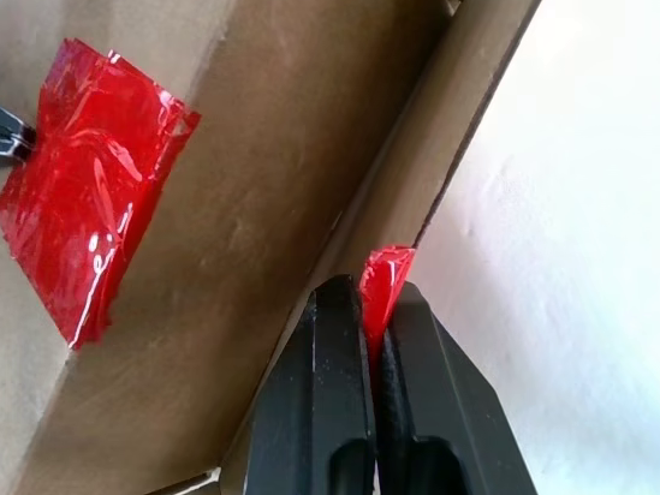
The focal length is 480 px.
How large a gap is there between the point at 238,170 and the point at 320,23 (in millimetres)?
31

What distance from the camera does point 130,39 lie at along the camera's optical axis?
0.272ft

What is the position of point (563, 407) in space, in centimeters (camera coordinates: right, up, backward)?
(4.9, -3.4, -9.8)

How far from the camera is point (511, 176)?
108 millimetres

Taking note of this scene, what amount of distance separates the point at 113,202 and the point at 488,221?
79 mm

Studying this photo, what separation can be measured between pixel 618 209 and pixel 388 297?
6.3 centimetres

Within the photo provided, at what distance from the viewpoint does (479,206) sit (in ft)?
0.357

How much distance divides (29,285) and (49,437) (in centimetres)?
2.9

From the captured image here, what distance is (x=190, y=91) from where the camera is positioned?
7.4 centimetres

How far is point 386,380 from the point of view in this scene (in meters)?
0.067

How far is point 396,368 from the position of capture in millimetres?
65

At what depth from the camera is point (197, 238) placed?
87 millimetres

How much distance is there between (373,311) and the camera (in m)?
0.072

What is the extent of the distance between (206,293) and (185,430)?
4.6 centimetres

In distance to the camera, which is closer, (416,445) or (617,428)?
(416,445)

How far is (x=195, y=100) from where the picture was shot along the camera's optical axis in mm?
75

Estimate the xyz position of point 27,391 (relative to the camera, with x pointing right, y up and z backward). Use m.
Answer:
(-0.057, -0.027, -0.088)

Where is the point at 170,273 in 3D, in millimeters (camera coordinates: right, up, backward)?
(-29, -5, -86)

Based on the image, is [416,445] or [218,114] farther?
[218,114]

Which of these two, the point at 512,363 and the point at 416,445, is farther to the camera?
the point at 512,363
